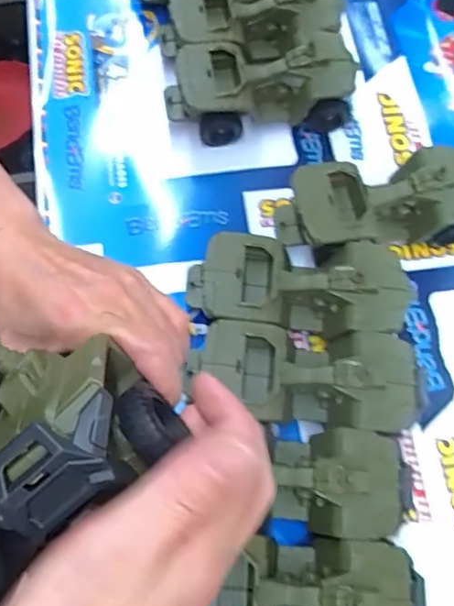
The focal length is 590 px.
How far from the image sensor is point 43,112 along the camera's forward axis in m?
0.620

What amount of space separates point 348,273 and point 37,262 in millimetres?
271

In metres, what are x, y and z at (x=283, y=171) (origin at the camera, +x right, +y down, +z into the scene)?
(0.057, -0.133, 0.600)

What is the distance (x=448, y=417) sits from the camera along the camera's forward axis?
1.741 feet

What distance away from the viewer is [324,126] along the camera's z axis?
0.620 meters

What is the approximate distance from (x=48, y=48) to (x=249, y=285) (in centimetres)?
36.3

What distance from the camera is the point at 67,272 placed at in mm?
292

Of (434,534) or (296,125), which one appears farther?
(296,125)

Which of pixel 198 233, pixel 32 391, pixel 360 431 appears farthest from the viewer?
pixel 198 233

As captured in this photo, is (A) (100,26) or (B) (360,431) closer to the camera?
(B) (360,431)

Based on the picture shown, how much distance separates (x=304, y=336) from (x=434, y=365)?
4.75 inches

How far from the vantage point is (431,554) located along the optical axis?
0.495 meters

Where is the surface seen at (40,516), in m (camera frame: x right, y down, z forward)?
(-0.070, 0.080, 0.219)

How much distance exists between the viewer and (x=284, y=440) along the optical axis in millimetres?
498

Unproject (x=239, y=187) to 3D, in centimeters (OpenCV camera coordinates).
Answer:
(1.2, -11.8, 60.1)

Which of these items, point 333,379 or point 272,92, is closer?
point 333,379

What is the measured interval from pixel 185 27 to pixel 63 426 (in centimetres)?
48.7

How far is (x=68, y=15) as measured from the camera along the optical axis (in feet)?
2.200

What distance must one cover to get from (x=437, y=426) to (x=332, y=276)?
0.167 meters

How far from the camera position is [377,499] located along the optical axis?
1.442 feet

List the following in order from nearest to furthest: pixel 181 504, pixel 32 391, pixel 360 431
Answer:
1. pixel 181 504
2. pixel 32 391
3. pixel 360 431

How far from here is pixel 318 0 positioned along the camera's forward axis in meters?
0.595

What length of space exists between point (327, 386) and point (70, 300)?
0.260m
